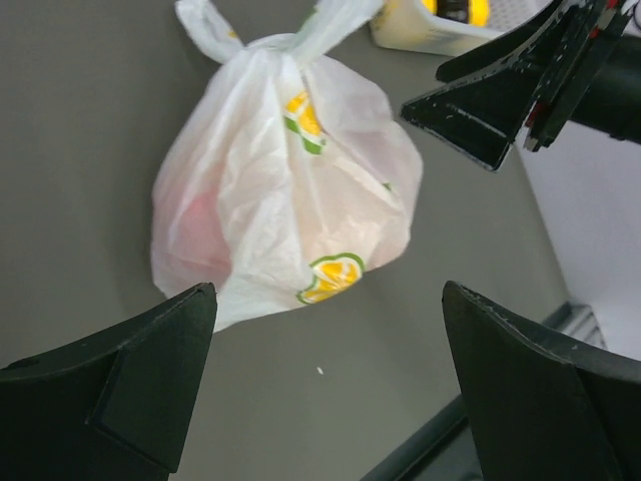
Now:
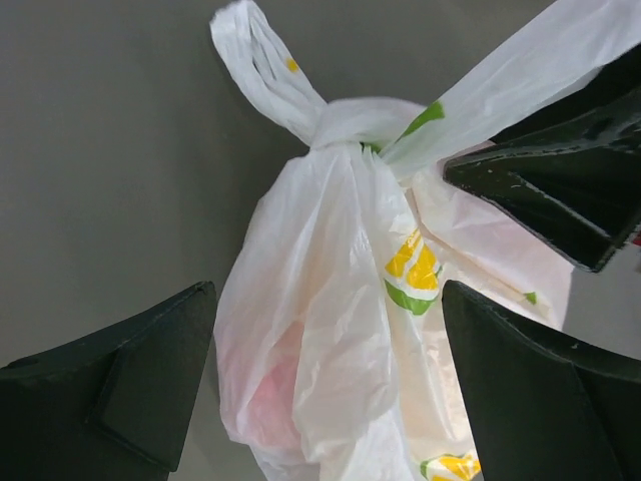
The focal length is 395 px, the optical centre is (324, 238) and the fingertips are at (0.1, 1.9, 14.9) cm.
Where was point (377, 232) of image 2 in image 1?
[280, 88]
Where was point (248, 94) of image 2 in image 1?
[200, 43]
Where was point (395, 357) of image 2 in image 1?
[290, 166]
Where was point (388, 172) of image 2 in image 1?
[289, 57]
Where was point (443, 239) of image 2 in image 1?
[329, 133]
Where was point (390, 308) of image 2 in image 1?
[288, 132]
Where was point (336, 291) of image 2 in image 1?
[250, 128]
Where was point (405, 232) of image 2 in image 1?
[298, 89]
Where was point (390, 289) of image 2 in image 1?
[288, 121]
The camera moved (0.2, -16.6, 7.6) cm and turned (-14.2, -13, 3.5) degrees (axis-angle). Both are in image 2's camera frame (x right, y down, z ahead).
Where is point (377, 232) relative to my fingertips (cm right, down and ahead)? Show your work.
In image 1: (280, 88)
Lens distortion: small
With the camera's turn undone = (280, 88) rotated by (14.2, 13, -3.5) degrees = (357, -38)
Parallax in y = -38 - 232 = -270 px
Pixels from centre = -38 - 238 = -276 px
Depth = (focal length · move down - pixels from centre · move ahead) / parallax = (395 · (-16.6) - (-276) · 7.6) / (-270) = (-6557 - (-2097.6)) / (-270) = -4459.4 / (-270) = 16.5 cm
Right of the camera = (x - centre x) · depth / focal length = (377 - 324) · 16.5 / 395 = 2.2 cm
Down from the camera = (y - centre y) · depth / focal length = (232 - 238) · 16.5 / 395 = -0.3 cm
Offset = (right, down, depth) - fingertips = (2.2, -0.3, 16.5) - (0.1, 1.9, 14.9) = (2.1, -2.2, 1.6) cm
Between the fingers? no
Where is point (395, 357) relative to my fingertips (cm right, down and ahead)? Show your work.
In image 1: (290, 166)
Lens distortion: small
With the camera's turn undone = (290, 166) rotated by (14.2, 13, -3.5) degrees = (373, 56)
Parallax in y = 56 - 357 = -301 px
Pixels from centre = 56 - 238 = -182 px
Depth = (focal length · move down - pixels from centre · move ahead) / parallax = (395 · (-16.6) - (-182) · 7.6) / (-301) = (-6557 - (-1383.2)) / (-301) = -5173.8 / (-301) = 17.2 cm
Right of the camera = (x - centre x) · depth / focal length = (395 - 324) · 17.2 / 395 = 3.1 cm
Down from the camera = (y - centre y) · depth / focal length = (357 - 238) · 17.2 / 395 = 5.2 cm
Offset = (right, down, depth) - fingertips = (3.1, 5.2, 17.2) - (0.1, 1.9, 14.9) = (3.0, 3.3, 2.3) cm
Between the fingers? no
